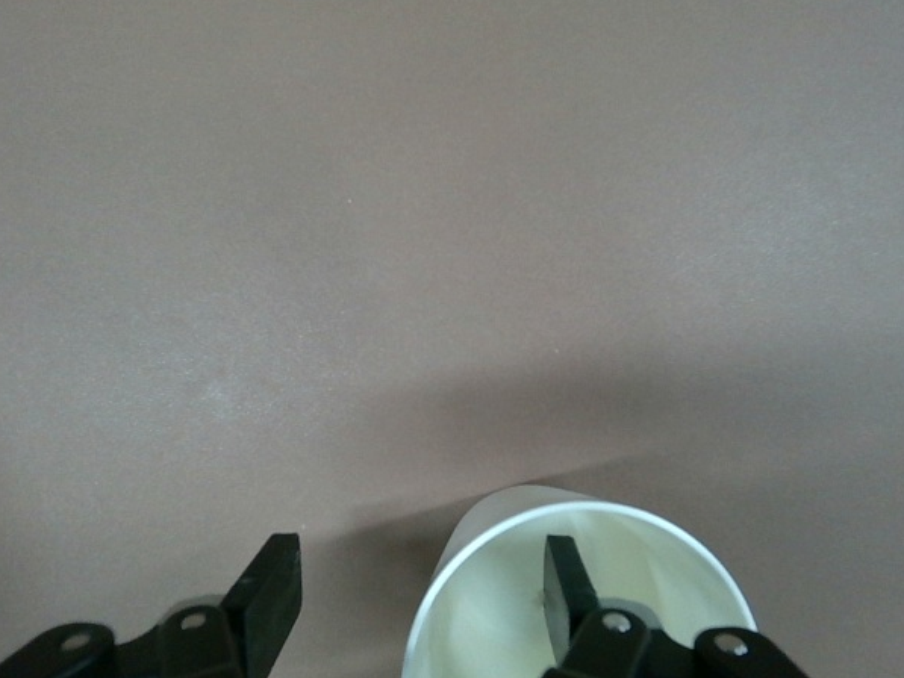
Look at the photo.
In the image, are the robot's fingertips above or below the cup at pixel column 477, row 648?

above

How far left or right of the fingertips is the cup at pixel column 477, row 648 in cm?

1.7cm to the right

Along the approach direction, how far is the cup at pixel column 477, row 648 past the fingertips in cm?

2.7cm

